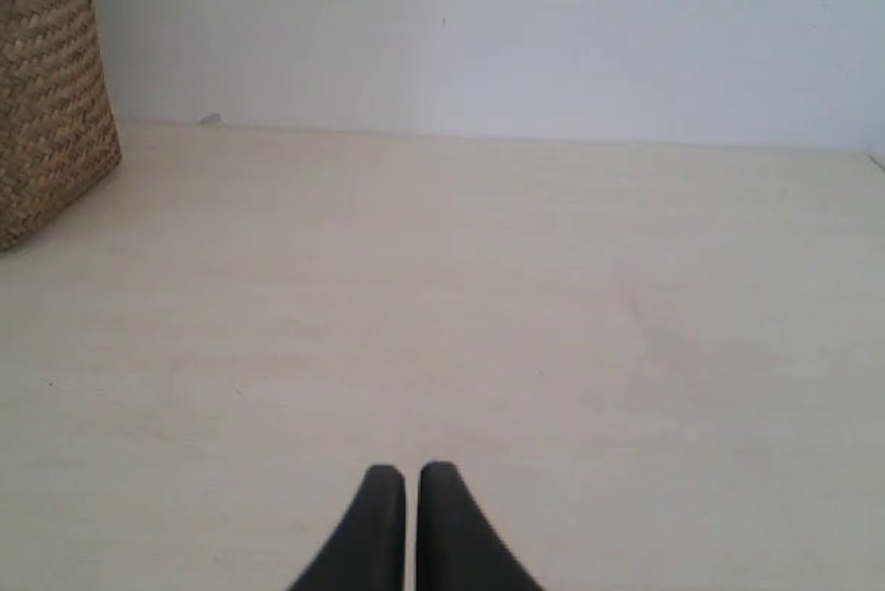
What's the image-vertical offset of the wicker basket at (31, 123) from the gripper's line in the wrist camera?
1. down by 0.028m 2. up by 0.028m
2. up by 0.028m

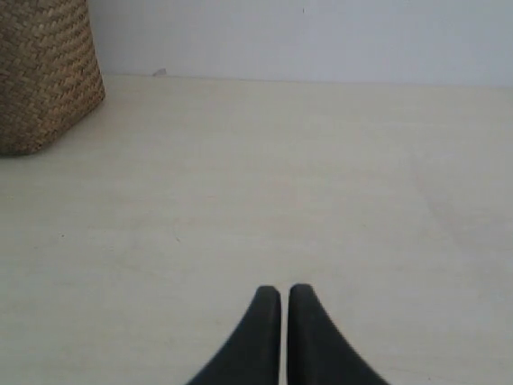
What's the image-vertical offset of the wicker basket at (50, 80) from the gripper's line in the wrist camera?
1. up by 0.024m 2. down by 0.024m
1. up by 0.024m

